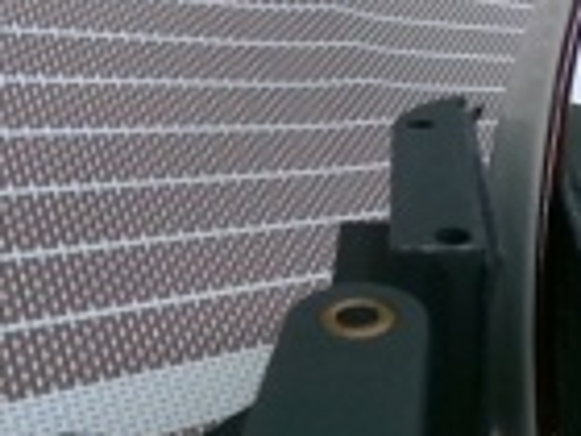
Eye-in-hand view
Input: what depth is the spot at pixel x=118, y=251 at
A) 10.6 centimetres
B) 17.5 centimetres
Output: B
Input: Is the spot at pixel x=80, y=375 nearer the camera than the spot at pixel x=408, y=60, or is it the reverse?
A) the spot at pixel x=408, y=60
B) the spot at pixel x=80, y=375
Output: B
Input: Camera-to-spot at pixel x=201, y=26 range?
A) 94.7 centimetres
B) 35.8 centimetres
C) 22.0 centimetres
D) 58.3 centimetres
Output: C
